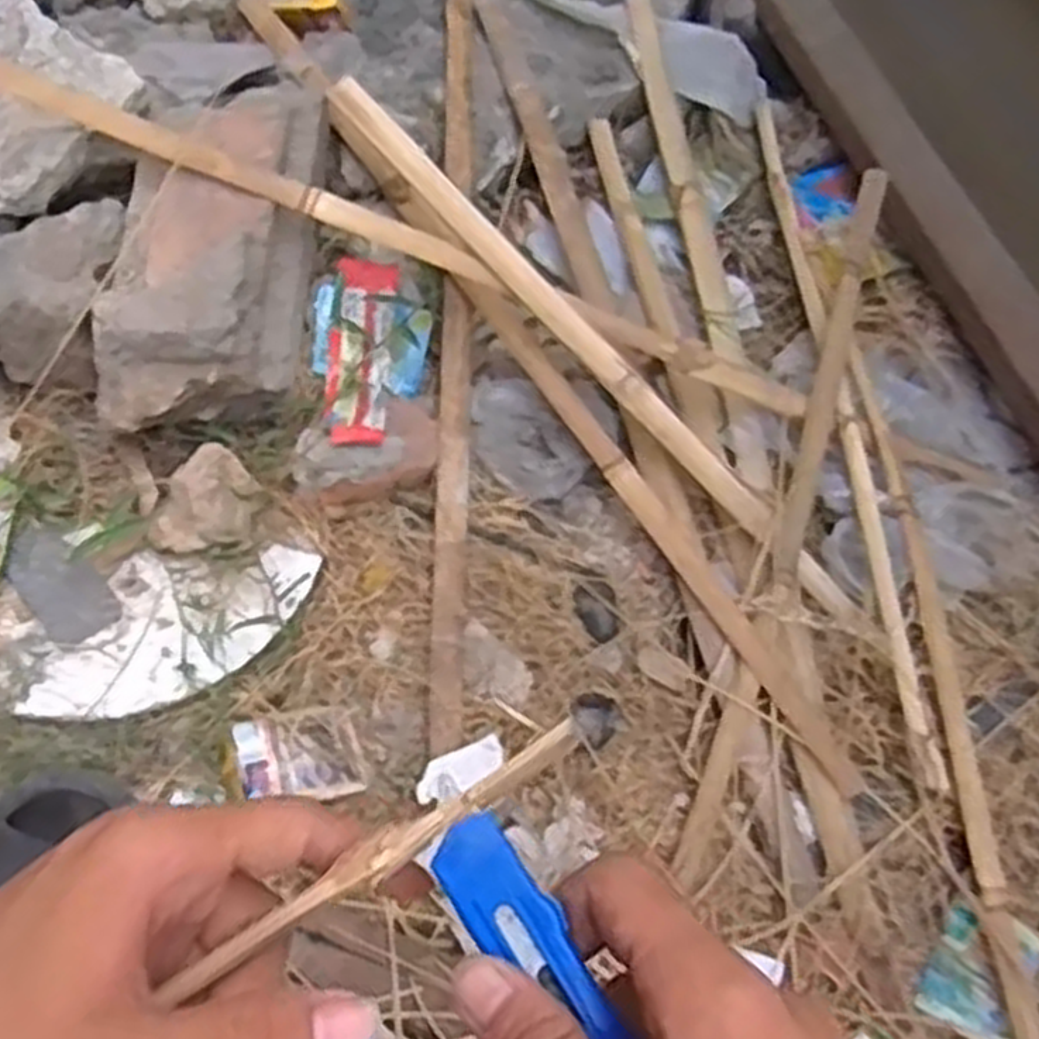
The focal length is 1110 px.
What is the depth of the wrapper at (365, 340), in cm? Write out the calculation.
Edge pixels: (372, 259), (366, 448)
Physical size ≈ 16.9 cm
Apparent size = √((372 - 366)² + (448 - 259)²) = 189 px
Distance from the camera = focal length · physical size / apparent size = 1110 · 16.9 / 189 = 99.3 cm
